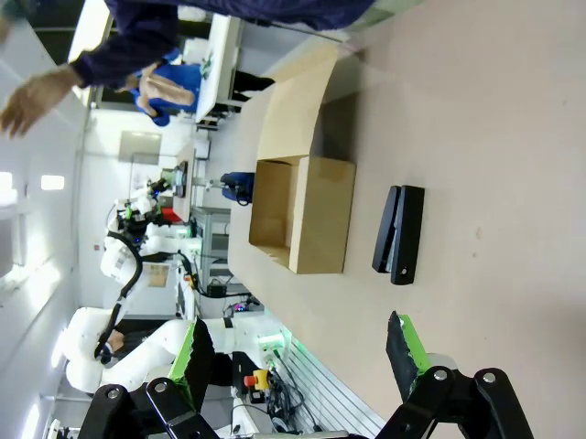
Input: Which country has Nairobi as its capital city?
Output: Kenya
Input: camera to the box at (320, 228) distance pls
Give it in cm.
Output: 50.8 cm
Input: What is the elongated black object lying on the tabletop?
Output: It is a stapler.
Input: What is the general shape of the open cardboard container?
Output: Rectangular
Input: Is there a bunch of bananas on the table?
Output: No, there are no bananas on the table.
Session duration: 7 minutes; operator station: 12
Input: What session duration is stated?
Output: 7 minutes
